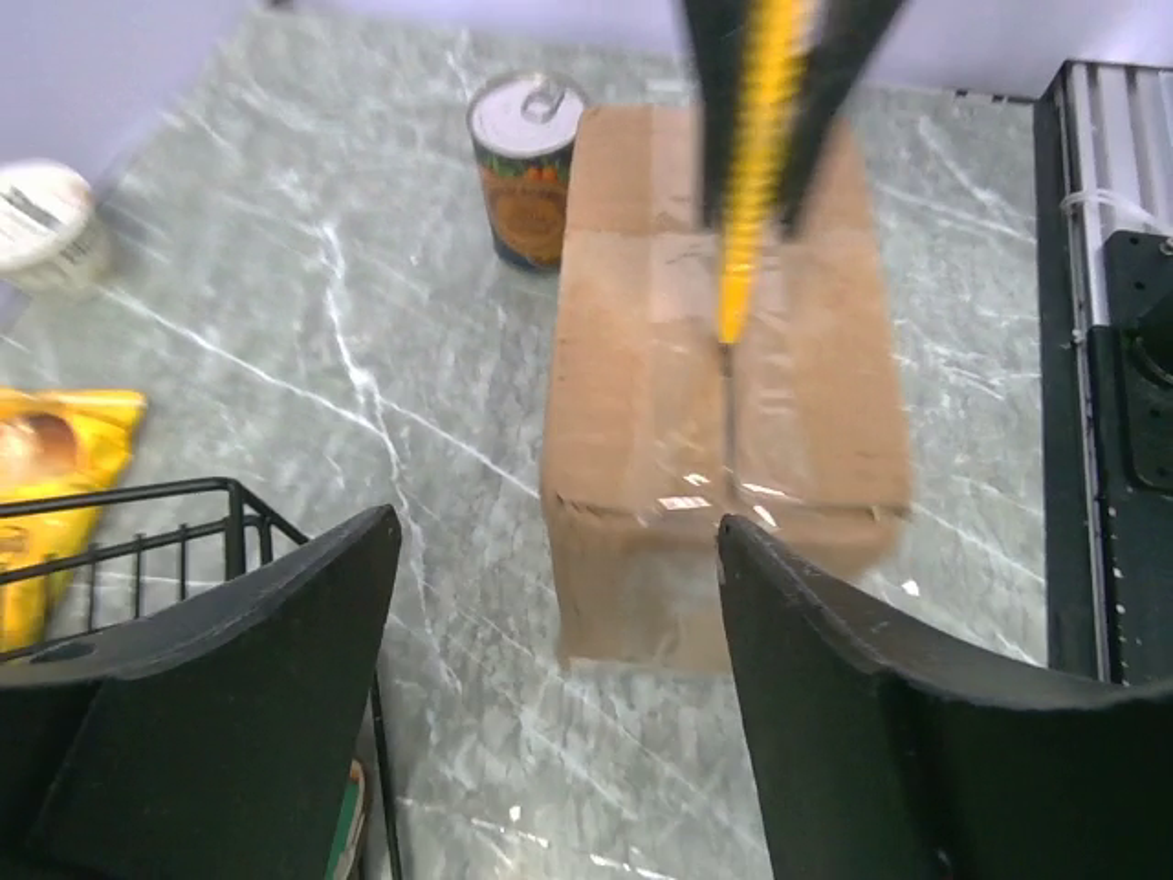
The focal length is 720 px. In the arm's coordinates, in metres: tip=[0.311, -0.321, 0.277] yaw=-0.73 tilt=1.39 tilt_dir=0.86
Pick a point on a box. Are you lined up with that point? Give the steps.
Box: pixel (636, 495)
Where the gripper would land, going straight down: (608, 720)
Offset right in the image ~ 0.017 m
Offset up in the image ~ 0.025 m
Image right, in the arm's axes = (cos(yaw), sin(yaw)) = (cos(-0.73), sin(-0.73)) = (0.745, -0.667)
Image up, in the arm's axes = (-sin(yaw), cos(yaw)) = (0.667, 0.745)
Move = offset right * image right + offset up * image up = 0.017 * (0.745, -0.667) + 0.025 * (0.667, 0.745) = (0.029, 0.007) m
New position = tip + move = (0.311, -0.321) + (0.029, 0.007) = (0.340, -0.314) m
Distance to move = sqrt(0.029**2 + 0.007**2) = 0.030 m
Lined up (within 0.02 m)? 0.030 >= 0.02, so no
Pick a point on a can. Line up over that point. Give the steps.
Can: pixel (523, 118)
Where the gripper would land, going straight down: (608, 720)
Offset right in the image ~ -0.046 m
Offset up in the image ~ 0.325 m
Image right, in the arm's axes = (cos(yaw), sin(yaw)) = (cos(-0.73), sin(-0.73)) = (0.745, -0.667)
Image up, in the arm's axes = (-sin(yaw), cos(yaw)) = (0.667, 0.745)
Move = offset right * image right + offset up * image up = -0.046 * (0.745, -0.667) + 0.325 * (0.667, 0.745) = (0.183, 0.273) m
New position = tip + move = (0.311, -0.321) + (0.183, 0.273) = (0.494, -0.048) m
Distance to move = sqrt(0.183**2 + 0.273**2) = 0.329 m
Lined up already (within 0.02 m)? 0.329 >= 0.02, so no
